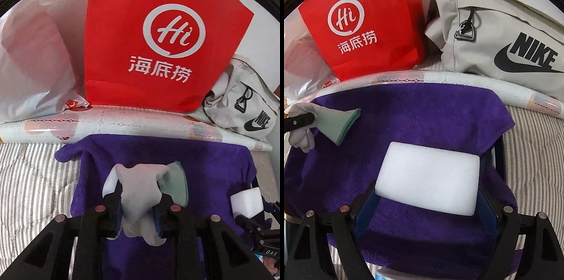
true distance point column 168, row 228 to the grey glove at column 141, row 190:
3.4 centimetres
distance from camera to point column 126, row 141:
16.1 centimetres
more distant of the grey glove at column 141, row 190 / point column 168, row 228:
The grey glove at column 141, row 190
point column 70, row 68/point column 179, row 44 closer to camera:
Point column 179, row 44
